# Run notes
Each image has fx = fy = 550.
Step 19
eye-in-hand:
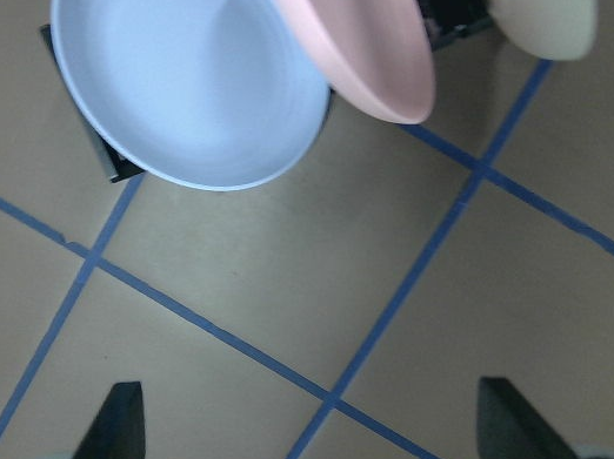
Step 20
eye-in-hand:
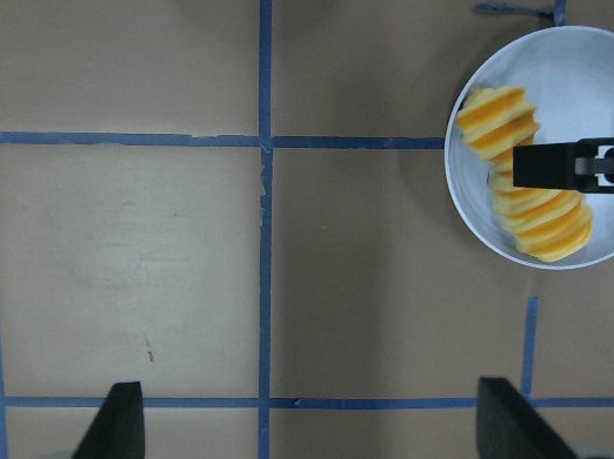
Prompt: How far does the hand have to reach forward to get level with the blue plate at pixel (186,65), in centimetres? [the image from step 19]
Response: 25.9cm

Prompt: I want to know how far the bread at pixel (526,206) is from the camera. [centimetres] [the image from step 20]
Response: 43.6cm

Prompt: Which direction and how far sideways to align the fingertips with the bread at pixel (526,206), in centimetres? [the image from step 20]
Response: 19.5cm right

